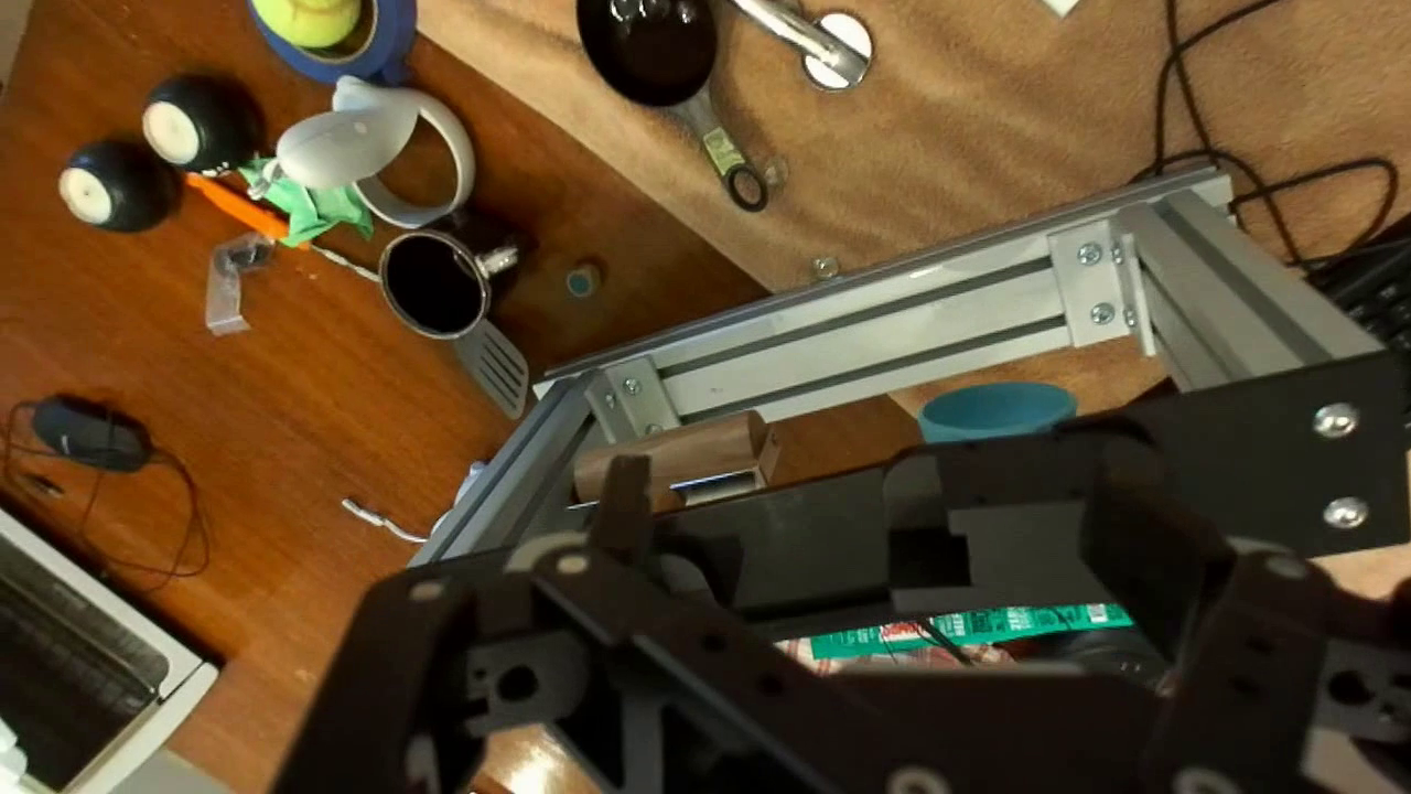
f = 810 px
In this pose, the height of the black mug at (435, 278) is 85 millimetres.
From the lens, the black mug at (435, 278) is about 568 millimetres away.
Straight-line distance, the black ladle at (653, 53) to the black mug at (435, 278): 214 millimetres.
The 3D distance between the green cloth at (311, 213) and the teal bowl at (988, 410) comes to 483 millimetres.
